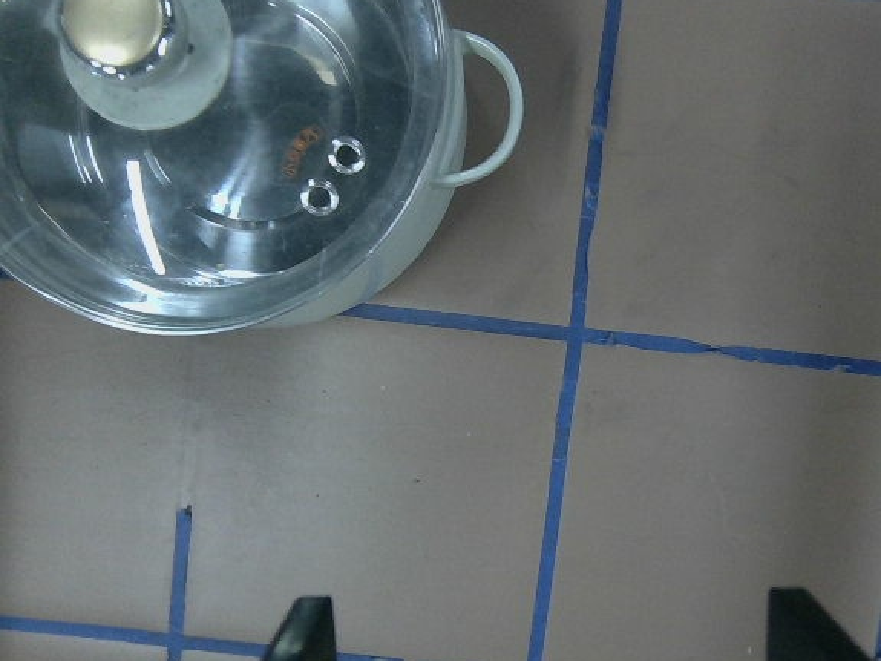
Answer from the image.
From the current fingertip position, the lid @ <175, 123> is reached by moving 14.2 cm left, 13.5 cm up and 14.6 cm forward.
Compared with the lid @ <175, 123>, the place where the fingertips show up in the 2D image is lower.
